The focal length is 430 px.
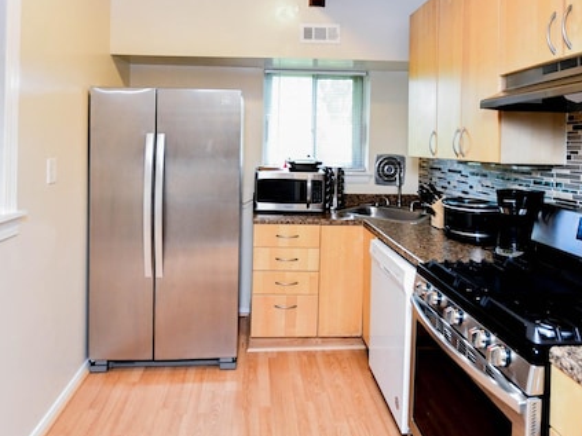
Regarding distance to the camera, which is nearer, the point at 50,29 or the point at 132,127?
the point at 50,29

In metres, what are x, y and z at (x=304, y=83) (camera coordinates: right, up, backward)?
(0.11, 1.10, -3.42)

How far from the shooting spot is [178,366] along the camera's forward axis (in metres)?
2.71

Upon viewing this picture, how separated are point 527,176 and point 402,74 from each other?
1.60 m

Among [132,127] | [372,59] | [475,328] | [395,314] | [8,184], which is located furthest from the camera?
[372,59]

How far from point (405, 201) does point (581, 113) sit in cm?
172

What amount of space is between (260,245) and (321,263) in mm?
407

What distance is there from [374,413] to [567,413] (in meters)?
1.41

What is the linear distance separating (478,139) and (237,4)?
183cm

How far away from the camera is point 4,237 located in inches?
64.6

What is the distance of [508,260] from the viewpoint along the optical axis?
172cm

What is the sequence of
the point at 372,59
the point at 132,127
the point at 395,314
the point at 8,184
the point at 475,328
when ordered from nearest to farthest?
the point at 475,328 < the point at 8,184 < the point at 395,314 < the point at 132,127 < the point at 372,59

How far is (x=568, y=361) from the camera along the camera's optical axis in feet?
3.16

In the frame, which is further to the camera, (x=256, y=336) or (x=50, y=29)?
(x=256, y=336)

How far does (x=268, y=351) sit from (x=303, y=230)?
0.83 metres

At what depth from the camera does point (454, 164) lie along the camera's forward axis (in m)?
2.92

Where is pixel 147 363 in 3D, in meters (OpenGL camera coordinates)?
(-0.88, -0.89, -2.70)

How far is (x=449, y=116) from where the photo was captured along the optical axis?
88.8 inches

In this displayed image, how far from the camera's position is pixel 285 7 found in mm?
2847

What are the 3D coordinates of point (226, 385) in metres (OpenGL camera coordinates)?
(-0.36, -0.94, -2.50)

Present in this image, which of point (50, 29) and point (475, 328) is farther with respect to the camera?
point (50, 29)

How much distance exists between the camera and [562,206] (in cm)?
176

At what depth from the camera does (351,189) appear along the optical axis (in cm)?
347
